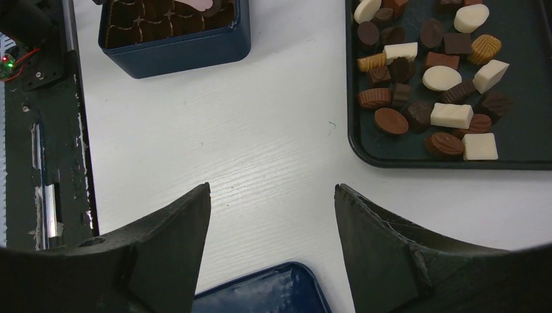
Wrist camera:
Straight-line distance, the black tray at (x=518, y=22) to the chocolate at (x=392, y=123): 20.2 cm.
The longest visible dimension of the chocolate at (x=392, y=123) is 3.8 cm.
Measured across, the chocolate at (x=392, y=123) comes to 2.6 cm.
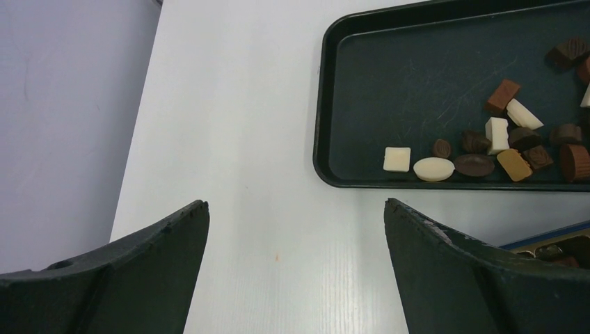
Straight-line distance, the black tray at (x=419, y=59) to the chocolate at (x=474, y=165): 15.6 cm.
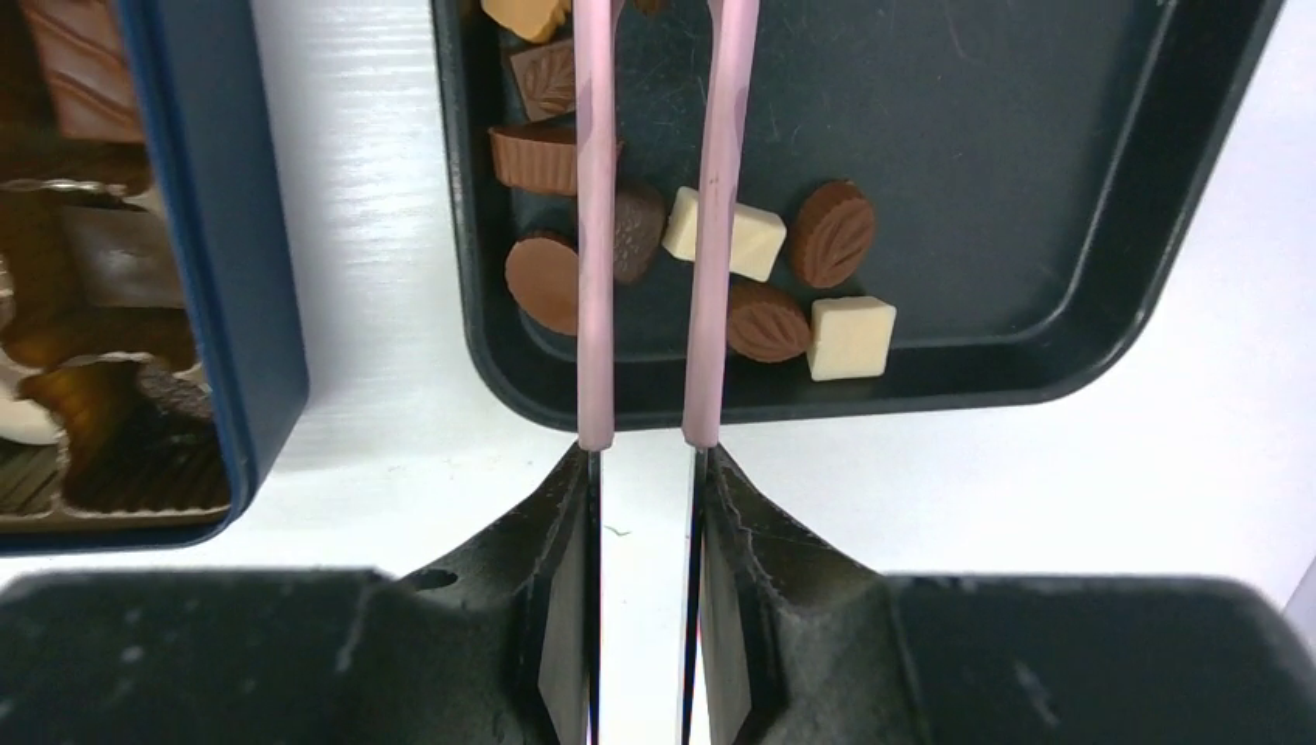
Straight-line distance, the chocolate at (x=834, y=232) to the dark tray at (x=1021, y=117): 7.8 cm.
